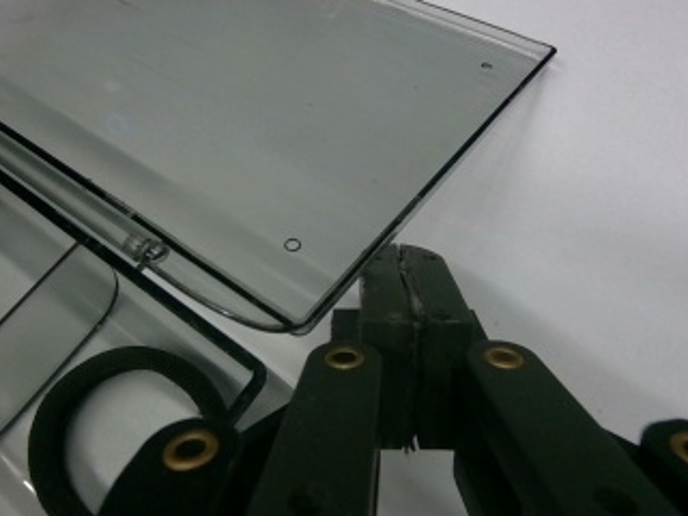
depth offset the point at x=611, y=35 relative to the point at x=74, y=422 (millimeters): 31
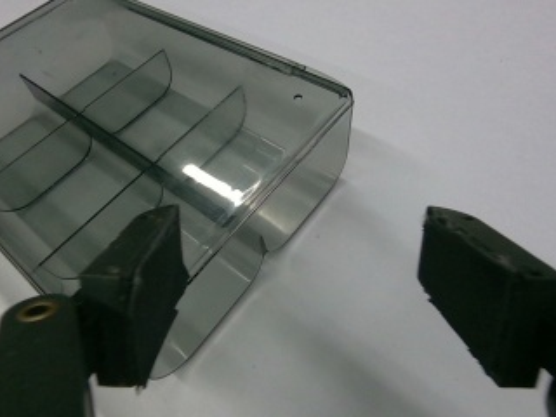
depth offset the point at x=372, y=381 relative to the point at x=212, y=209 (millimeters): -46
